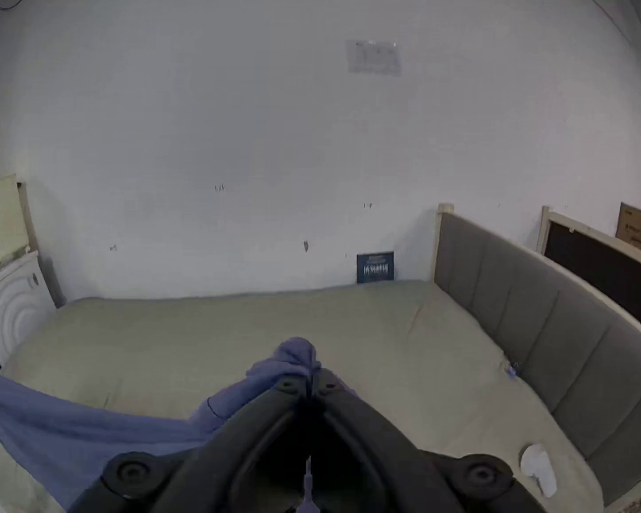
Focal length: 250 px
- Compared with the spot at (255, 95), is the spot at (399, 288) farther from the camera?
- Yes
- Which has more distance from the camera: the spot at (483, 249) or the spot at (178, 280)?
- The spot at (178, 280)
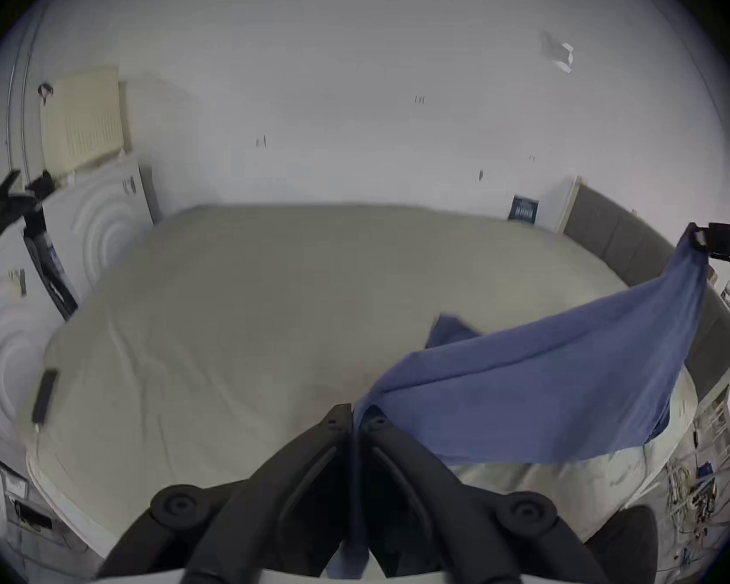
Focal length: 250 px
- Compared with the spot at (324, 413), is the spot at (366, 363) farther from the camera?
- Yes
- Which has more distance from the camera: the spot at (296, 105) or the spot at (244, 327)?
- The spot at (296, 105)
